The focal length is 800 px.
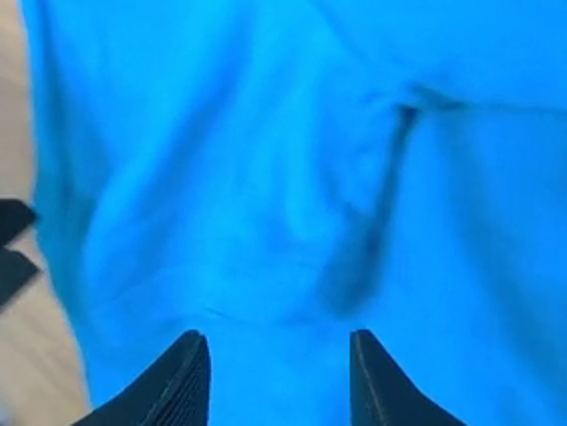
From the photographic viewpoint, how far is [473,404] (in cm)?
19.5

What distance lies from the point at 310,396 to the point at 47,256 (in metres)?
0.195

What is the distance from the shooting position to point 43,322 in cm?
44.6

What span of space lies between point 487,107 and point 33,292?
1.093 feet

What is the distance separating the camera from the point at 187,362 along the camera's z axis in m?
0.126

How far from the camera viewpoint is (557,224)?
16.6 cm

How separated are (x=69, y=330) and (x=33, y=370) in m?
0.078

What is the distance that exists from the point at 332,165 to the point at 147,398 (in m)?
0.111

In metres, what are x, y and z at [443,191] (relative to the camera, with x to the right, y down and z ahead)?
(0.038, -0.005, 0.188)

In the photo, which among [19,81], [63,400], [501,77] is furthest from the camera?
[63,400]

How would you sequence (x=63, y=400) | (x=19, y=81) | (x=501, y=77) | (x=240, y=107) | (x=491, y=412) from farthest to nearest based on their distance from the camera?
(x=63, y=400) > (x=19, y=81) > (x=240, y=107) > (x=491, y=412) > (x=501, y=77)

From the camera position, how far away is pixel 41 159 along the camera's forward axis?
0.375 metres

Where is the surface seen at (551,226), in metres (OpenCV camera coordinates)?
(0.057, 0.003, 0.168)

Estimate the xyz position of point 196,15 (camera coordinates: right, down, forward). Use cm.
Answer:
(-2.7, -6.1, 24.8)

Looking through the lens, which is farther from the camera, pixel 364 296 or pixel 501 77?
pixel 364 296

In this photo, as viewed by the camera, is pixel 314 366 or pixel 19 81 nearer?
pixel 314 366

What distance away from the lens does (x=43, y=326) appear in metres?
0.448

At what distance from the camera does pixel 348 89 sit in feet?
0.657

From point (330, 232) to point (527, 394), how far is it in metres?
0.067

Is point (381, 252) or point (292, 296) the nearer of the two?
point (381, 252)

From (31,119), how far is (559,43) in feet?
0.965

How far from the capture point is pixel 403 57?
18.5 cm

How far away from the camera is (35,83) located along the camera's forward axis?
1.184ft
